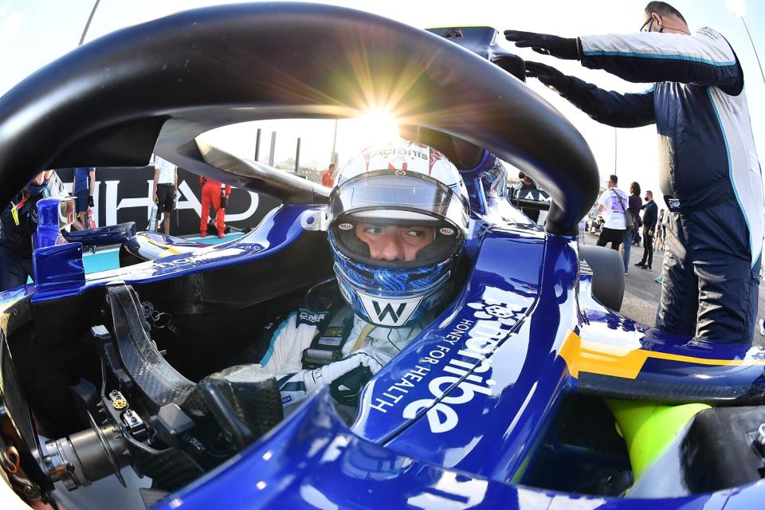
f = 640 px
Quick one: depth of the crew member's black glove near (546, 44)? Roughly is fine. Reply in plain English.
The crew member's black glove near (546, 44) sits 1.8 meters from the camera.
